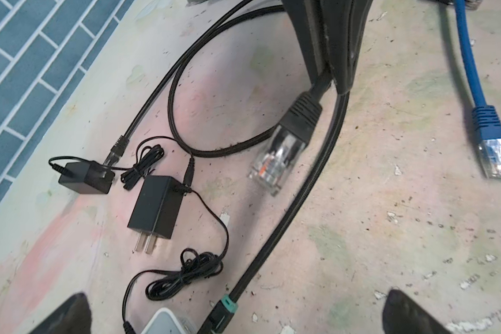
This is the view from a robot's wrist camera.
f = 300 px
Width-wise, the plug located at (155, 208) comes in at 4.0 cm.
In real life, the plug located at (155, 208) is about 6.9 cm long.
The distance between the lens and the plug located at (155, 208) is 26.6 cm.
